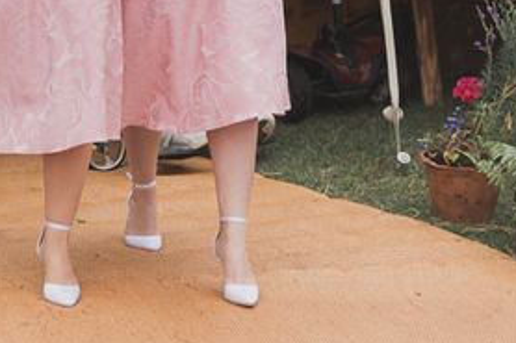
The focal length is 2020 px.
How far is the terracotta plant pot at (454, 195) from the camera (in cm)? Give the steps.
Edges: (427, 190), (497, 190)
Real size ≈ 22.7 cm
Apparent size = 497 - 427 = 70 px
Depth = focal length * real size / apparent size = 2020 * 22.7 / 70 = 655.1 cm
